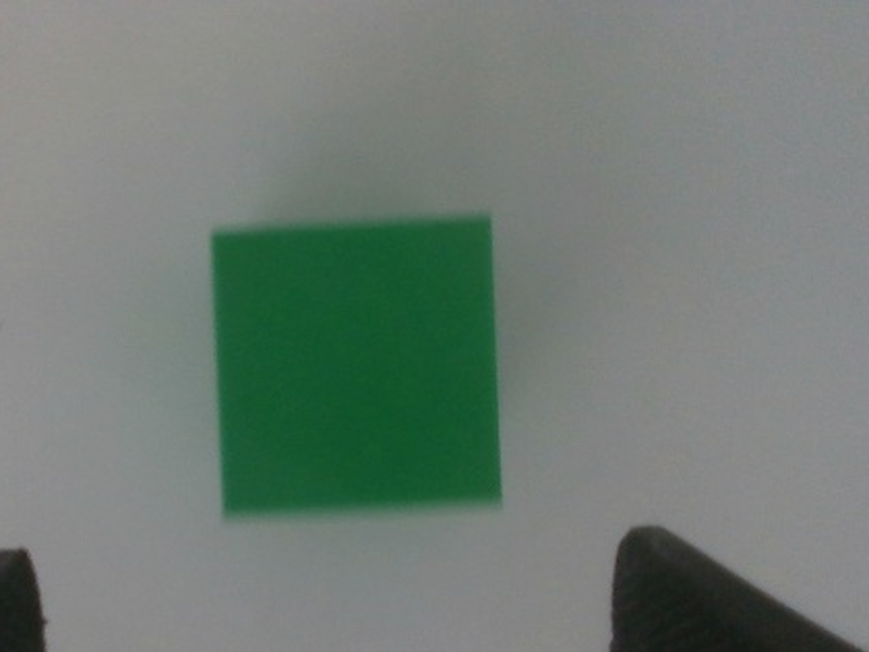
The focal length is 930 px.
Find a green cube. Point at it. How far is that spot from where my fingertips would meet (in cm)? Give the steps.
Where the fingertips would meet: at (345, 602), depth ≈ 11.9 cm
Green cube: at (354, 303), depth ≈ 15.8 cm
Ahead = object depth - fingertip depth = 15.8 - 11.9 = 3.9 cm
Right of the fingertips ≈ 0.3 cm
Down from the fingertips ≈ -4.1 cm
Straight-line distance = √(ahead² + right² + down²) = √(3.9² + 0.3² + (-4.1)²) = 5.7 cm
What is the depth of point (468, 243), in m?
0.181
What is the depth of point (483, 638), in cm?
21.5
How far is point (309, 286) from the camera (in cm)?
15.8
